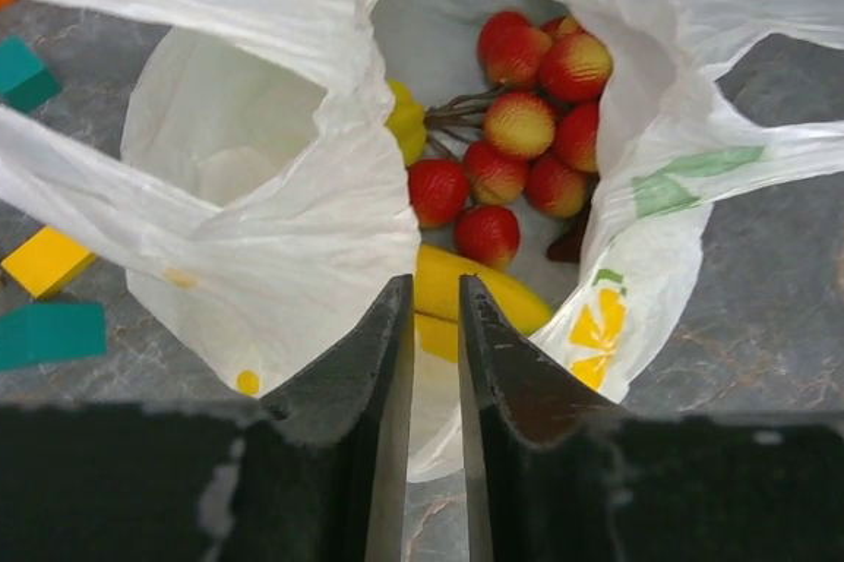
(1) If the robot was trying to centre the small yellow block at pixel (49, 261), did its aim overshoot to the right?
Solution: Yes.
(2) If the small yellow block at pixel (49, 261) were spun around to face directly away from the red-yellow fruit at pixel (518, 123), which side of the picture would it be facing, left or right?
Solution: Left.
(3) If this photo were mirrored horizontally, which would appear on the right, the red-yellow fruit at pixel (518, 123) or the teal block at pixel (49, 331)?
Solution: The teal block.
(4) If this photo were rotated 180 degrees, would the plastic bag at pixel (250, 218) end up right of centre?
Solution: Yes.
